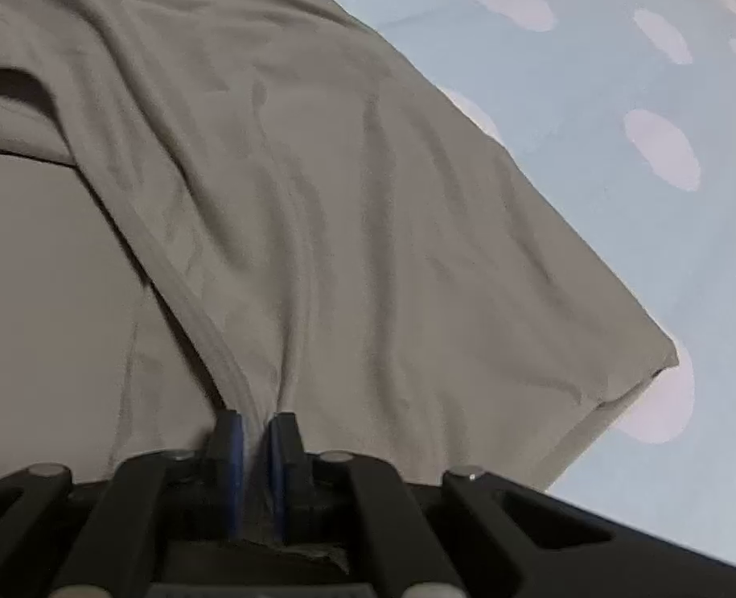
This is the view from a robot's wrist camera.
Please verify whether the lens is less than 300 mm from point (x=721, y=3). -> nope
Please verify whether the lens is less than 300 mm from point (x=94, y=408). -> yep
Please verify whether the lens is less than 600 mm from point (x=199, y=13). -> yep
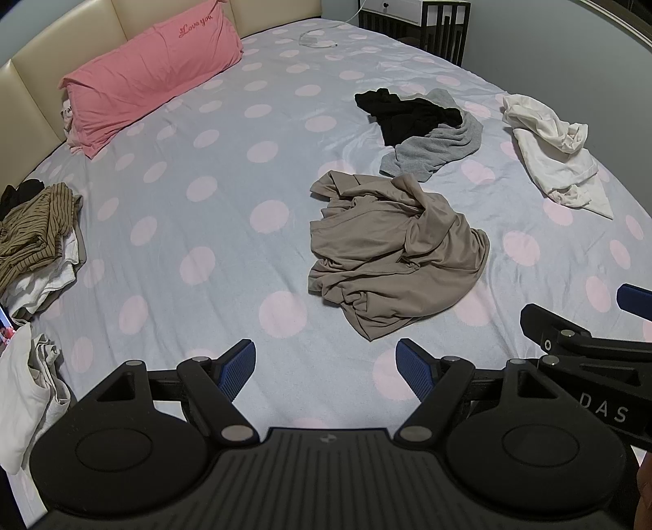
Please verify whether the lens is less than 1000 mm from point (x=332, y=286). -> yep
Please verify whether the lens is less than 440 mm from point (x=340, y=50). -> nope
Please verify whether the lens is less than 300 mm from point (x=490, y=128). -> nope
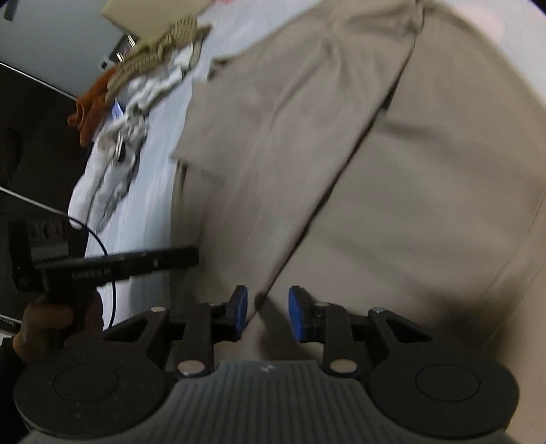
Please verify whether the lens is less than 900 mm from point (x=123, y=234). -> yep
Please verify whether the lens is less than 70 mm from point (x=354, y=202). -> nope
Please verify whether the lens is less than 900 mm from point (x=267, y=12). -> yep
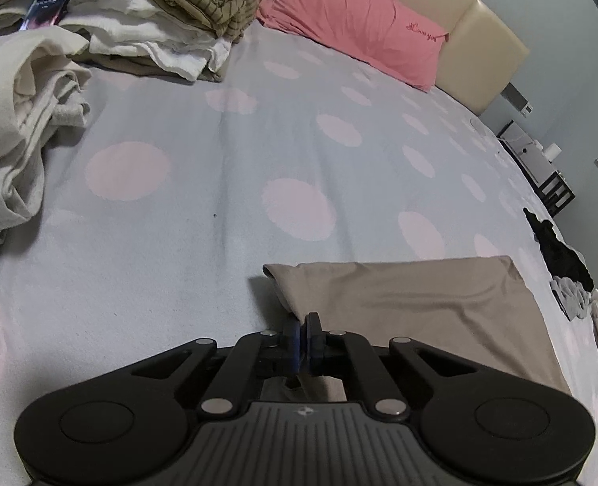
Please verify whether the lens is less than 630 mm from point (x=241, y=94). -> yep
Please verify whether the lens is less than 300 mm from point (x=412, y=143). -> nope
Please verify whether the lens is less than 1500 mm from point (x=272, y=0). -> yep
